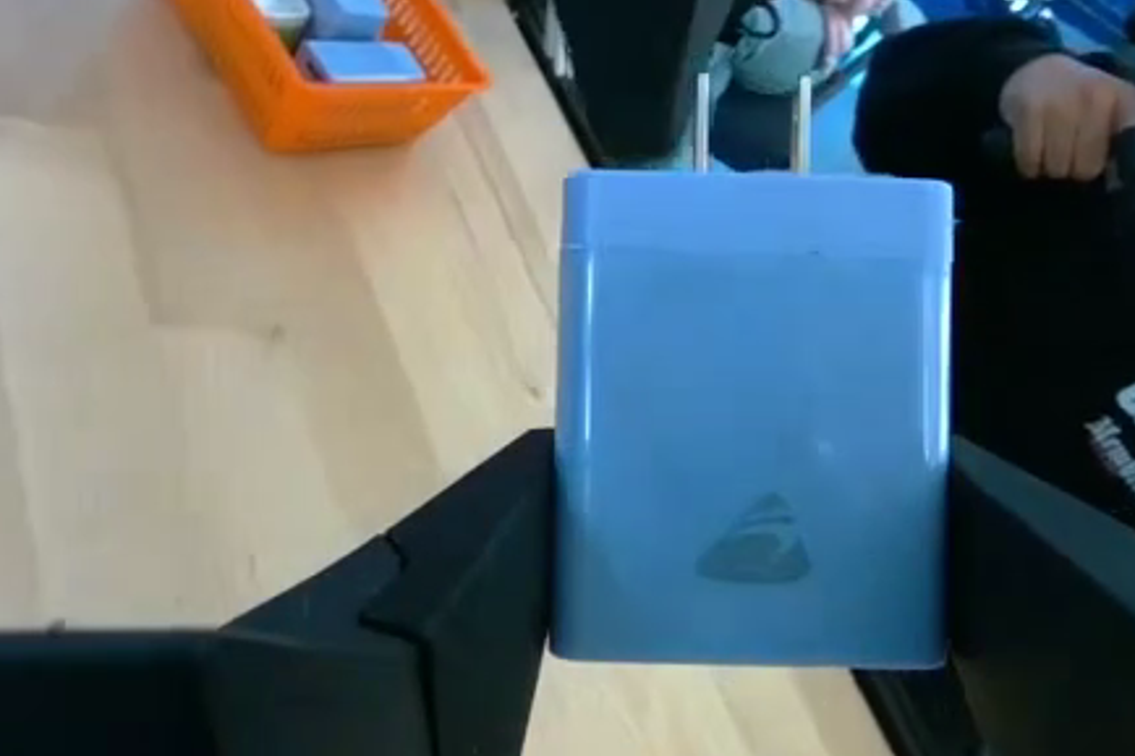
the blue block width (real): 4.4 cm
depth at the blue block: 9.4 cm
